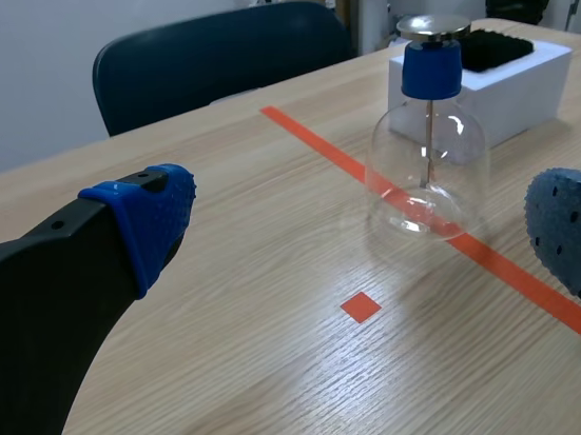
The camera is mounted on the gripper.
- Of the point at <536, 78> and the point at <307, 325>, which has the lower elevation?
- The point at <307, 325>
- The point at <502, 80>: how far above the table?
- 7.5 cm
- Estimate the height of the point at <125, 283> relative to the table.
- 16.1 cm
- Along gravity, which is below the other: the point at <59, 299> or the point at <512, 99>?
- The point at <512, 99>
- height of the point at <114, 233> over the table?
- 17.3 cm
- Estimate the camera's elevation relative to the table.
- 22.6 cm
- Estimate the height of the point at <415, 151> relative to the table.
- 7.7 cm
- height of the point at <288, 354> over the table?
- 0.0 cm
